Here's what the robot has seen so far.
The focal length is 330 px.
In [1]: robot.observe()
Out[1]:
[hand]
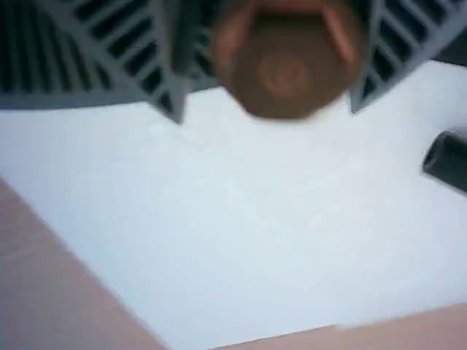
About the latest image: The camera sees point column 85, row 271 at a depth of 209 millimeters.
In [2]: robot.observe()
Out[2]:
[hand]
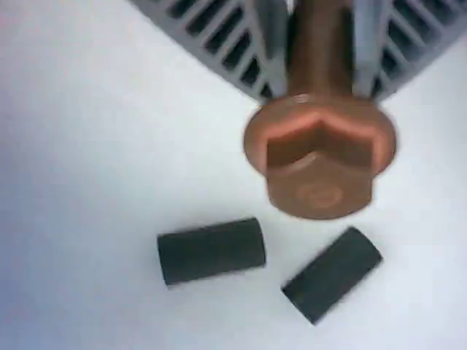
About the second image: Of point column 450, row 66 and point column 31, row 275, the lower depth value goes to point column 450, row 66.
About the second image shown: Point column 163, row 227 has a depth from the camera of 261 millimeters.
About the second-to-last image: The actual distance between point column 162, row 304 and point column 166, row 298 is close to 4 millimeters.
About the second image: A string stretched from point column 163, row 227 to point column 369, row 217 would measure 154 millimeters.
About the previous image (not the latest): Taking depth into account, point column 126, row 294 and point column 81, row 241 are 45 millimeters apart.
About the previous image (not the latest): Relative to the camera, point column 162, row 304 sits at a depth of 212 millimeters.
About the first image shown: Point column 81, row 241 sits 216 millimeters from the camera.
